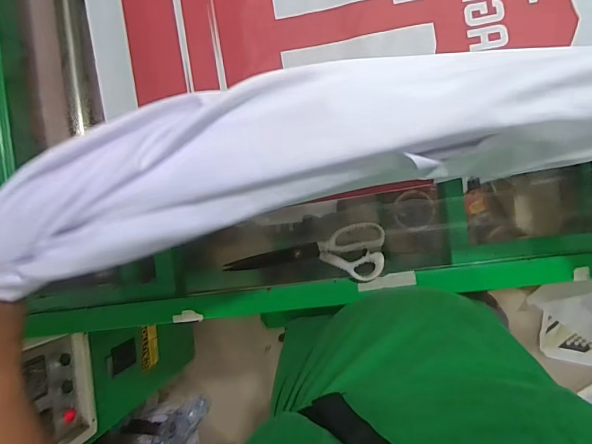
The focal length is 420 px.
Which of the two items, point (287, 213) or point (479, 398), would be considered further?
point (287, 213)

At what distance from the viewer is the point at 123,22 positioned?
2.246ft

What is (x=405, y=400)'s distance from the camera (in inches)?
11.77

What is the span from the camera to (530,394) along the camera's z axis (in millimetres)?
278

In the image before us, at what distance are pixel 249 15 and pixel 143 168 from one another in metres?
0.410

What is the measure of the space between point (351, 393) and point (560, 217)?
1254 mm

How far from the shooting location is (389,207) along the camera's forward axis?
0.954 m

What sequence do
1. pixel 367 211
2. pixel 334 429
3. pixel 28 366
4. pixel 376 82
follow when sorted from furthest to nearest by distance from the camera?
pixel 367 211, pixel 28 366, pixel 376 82, pixel 334 429

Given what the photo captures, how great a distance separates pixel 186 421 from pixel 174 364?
0.263m

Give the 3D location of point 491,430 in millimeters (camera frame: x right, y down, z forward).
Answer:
(124, 132, 253)

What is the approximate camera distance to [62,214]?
359mm

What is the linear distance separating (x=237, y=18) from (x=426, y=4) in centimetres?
28.9

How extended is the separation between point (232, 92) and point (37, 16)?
0.783m

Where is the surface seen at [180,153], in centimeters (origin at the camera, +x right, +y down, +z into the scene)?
(-9.9, -5.9, 36.6)

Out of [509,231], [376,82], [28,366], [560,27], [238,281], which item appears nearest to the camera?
[376,82]

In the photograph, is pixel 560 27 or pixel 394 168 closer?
pixel 394 168

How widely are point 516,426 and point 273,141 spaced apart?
0.286 m

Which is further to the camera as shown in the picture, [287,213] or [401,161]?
[287,213]

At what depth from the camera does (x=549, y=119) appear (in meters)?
0.342

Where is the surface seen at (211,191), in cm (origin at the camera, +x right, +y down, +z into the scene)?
(-7.4, -2.7, 37.6)

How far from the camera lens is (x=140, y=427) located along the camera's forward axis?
4.879 ft

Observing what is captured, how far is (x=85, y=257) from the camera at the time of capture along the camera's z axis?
379 millimetres

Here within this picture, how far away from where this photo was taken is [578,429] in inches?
9.57
